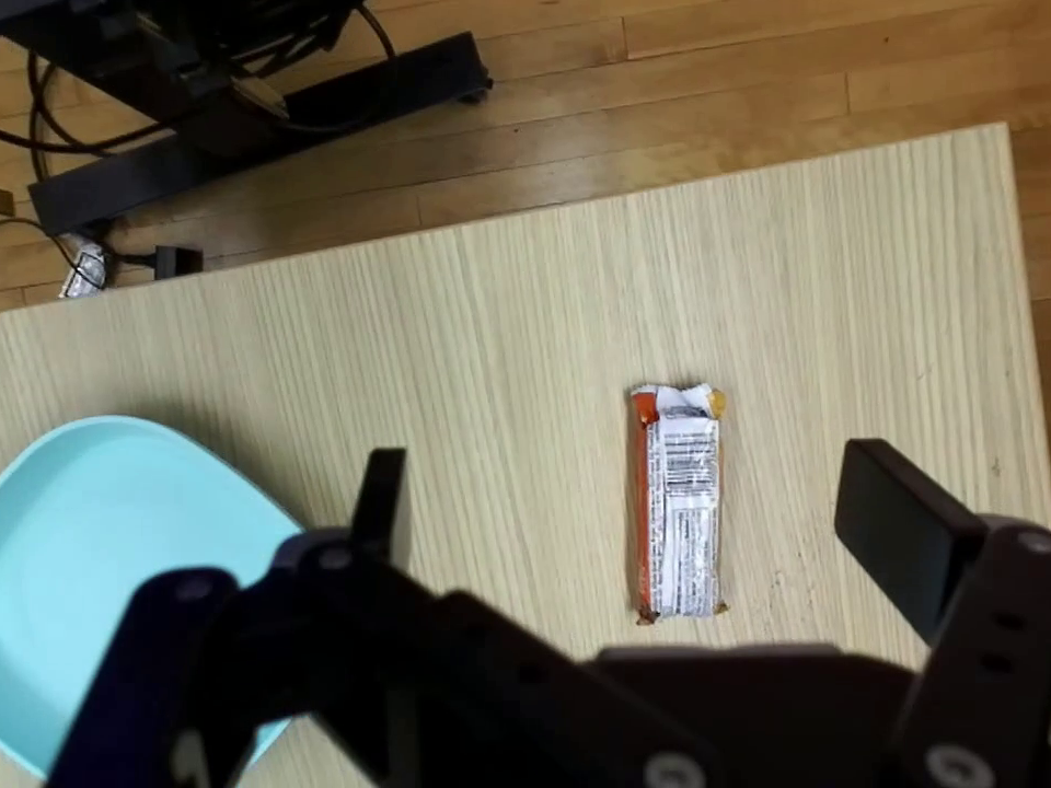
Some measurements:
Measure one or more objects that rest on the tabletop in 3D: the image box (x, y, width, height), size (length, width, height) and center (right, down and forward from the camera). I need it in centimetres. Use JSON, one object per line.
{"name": "wrapped snack bar", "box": [631, 384, 95, 240], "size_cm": [11.8, 4.4, 2.7], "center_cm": [7.7, 5.4, 41.2]}

